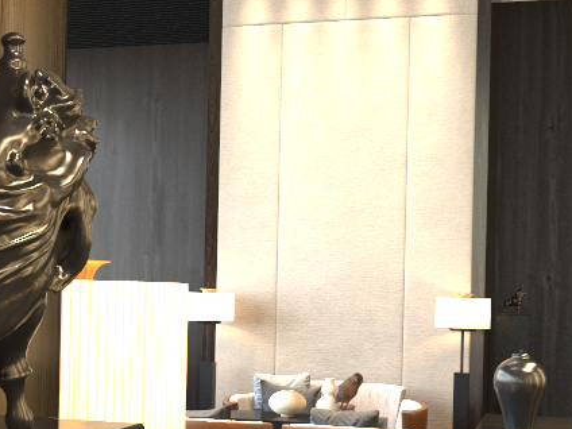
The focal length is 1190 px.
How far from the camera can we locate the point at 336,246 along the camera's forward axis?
908 centimetres

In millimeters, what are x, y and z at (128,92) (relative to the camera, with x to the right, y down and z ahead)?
(-1678, -1300, 12746)

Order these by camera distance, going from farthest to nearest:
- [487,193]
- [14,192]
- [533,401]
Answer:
1. [487,193]
2. [533,401]
3. [14,192]

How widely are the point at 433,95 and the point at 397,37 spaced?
1.69 feet

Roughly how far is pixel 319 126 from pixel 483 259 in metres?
1.58

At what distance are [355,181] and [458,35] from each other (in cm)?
128

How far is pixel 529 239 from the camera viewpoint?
11.7m

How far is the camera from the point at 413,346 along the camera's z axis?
29.2 feet

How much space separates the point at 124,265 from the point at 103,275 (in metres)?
0.27

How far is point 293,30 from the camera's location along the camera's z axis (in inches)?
365

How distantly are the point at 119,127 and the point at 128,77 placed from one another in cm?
54

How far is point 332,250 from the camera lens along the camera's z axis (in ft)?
29.8

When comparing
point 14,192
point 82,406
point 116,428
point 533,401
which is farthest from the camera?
point 533,401

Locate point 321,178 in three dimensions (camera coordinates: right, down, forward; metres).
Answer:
(0.26, -0.27, 9.14)

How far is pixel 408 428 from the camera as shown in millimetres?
8074

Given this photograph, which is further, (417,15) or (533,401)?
(417,15)

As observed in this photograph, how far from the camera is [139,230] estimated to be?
12.6 meters

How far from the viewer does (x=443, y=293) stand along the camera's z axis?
8877mm

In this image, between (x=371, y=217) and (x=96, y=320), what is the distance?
7610 millimetres

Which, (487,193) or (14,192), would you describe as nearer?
(14,192)

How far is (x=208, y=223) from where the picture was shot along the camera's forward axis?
9.29 m

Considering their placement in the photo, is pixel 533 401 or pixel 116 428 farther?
pixel 533 401

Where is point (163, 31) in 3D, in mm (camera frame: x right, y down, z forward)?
(-1231, -1828, 12066)
